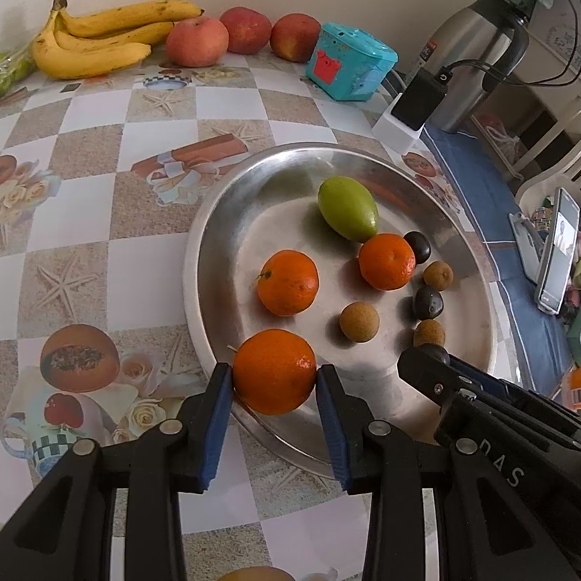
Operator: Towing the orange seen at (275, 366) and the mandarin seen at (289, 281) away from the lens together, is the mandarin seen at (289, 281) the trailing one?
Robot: No.
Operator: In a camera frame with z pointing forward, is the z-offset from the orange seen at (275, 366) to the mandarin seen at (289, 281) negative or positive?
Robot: Positive.
